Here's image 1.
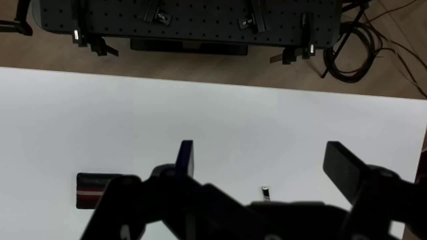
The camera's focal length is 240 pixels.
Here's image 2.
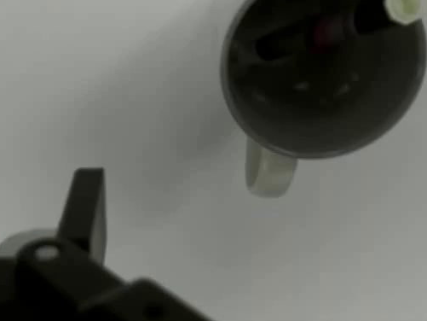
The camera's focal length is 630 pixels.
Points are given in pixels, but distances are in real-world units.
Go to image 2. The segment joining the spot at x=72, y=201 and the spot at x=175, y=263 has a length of 31 cm.
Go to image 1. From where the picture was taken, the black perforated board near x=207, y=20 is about 55 cm away.
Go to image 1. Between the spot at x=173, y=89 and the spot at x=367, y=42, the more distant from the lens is the spot at x=367, y=42.
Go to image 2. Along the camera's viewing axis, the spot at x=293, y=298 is 46 cm out.
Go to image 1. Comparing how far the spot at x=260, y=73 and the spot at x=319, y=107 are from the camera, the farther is the spot at x=260, y=73.
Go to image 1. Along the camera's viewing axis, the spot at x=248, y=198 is 67 cm out.
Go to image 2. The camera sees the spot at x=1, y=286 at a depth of 11 cm.
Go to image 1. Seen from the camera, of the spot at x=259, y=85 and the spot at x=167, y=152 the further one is the spot at x=259, y=85.
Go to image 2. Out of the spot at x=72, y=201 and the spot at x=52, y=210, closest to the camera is the spot at x=72, y=201.
